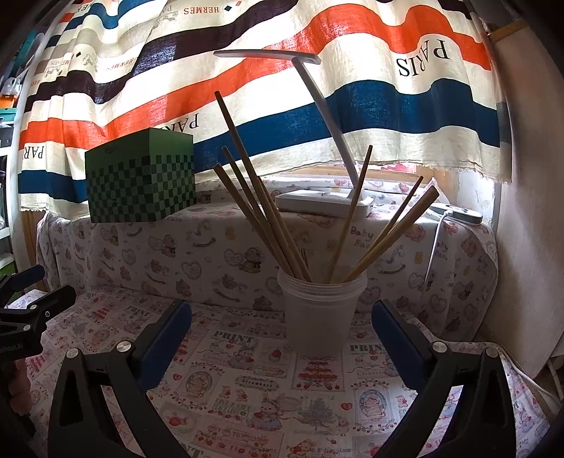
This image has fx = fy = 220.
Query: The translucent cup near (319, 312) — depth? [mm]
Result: About 196 mm.
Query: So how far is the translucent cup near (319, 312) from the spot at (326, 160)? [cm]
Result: About 24.2 cm.
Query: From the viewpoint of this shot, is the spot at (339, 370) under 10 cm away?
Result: No.
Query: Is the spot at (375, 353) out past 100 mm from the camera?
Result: Yes.
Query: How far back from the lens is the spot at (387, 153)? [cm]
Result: About 22.4 cm.
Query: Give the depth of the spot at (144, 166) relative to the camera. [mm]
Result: About 238 mm.
